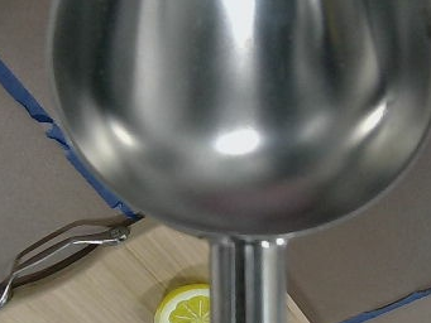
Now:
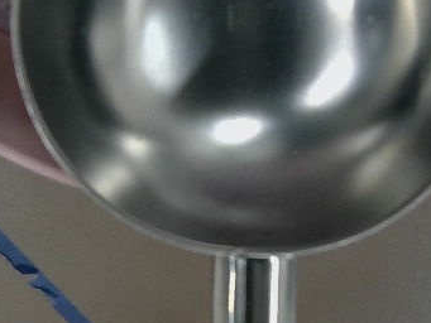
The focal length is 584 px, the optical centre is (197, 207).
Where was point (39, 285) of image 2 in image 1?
[54, 136]
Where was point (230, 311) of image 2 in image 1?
moved
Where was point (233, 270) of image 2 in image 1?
moved
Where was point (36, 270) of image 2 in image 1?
[50, 120]
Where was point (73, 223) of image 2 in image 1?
hidden
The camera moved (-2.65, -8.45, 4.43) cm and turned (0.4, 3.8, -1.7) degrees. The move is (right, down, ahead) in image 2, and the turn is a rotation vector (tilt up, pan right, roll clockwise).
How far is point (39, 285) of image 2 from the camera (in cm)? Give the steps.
In image 1: (54, 136)
Lens distortion: small
Without the rotation = (54, 136) rotated by (-0.4, -3.8, 1.7) degrees = (15, 134)
Parallax in y = 134 - 285 = -151 px
Pixels from centre = 134 - 207 = -73 px
Depth = (focal length × move down - pixels from centre × move ahead) / parallax = (584 × (-8.45) - (-73) × 4.43) / (-151) = (-4934.8 - (-323.39)) / (-151) = -4611.41 / (-151) = 30.5 cm
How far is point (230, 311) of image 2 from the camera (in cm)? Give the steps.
In image 1: it moved, so can't triangulate
Depth by eye ≈ 11.1 cm
